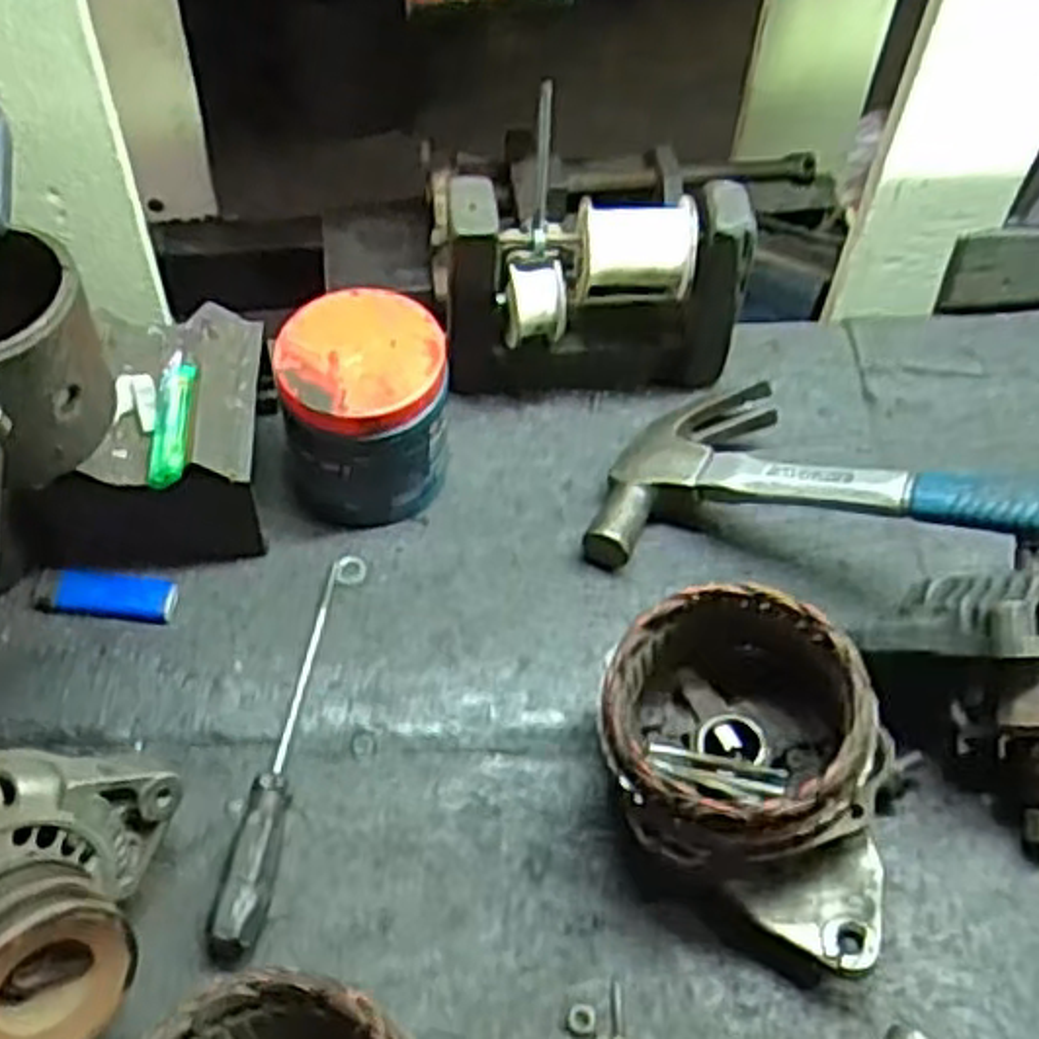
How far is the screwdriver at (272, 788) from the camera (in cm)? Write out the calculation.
Edges: (349, 557), (221, 966)
Real size across the line of sight ~ 21.9 cm
Size in the image = sqrt((349 - 221)**2 + (966 - 557)**2) = 429 px
Focal length ~ 1140 px
Depth = focal length * real size / size in the image = 1140 * 21.9 / 429 = 58.2 cm
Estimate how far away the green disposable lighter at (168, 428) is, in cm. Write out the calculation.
Edges: (179, 349), (165, 489)
Real size across the line of sight ~ 7.5 cm
Size in the image = sqrt((179 - 165)**2 + (489 - 349)**2) = 141 px
Depth = focal length * real size / size in the image = 1140 * 7.5 / 141 = 60.6 cm
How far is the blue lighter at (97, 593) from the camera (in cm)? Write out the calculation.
Edges: (35, 587), (176, 601)
Real size across the line of sight ~ 8.0 cm
Size in the image = sqrt((176 - 35)**2 + (601 - 587)**2) = 142 px
Depth = focal length * real size / size in the image = 1140 * 8.0 / 142 = 64.2 cm
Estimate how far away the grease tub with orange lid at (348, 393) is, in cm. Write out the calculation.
Edges: (360, 286), (358, 529)
Real size across the line of sight ~ 13.8 cm
Size in the image = sqrt((360 - 358)**2 + (529 - 286)**2) = 243 px
Depth = focal length * real size / size in the image = 1140 * 13.8 / 243 = 64.7 cm
